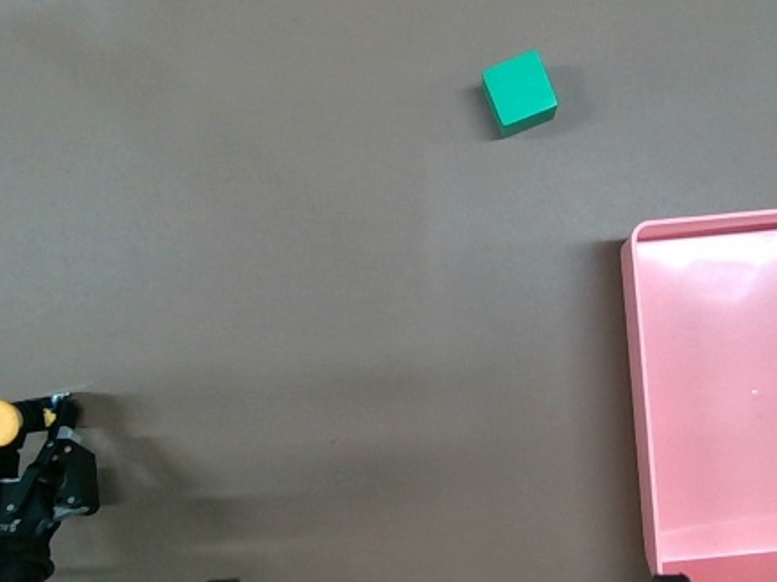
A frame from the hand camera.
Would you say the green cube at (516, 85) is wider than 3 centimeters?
Yes.

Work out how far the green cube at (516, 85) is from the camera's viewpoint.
~56.4 centimeters.

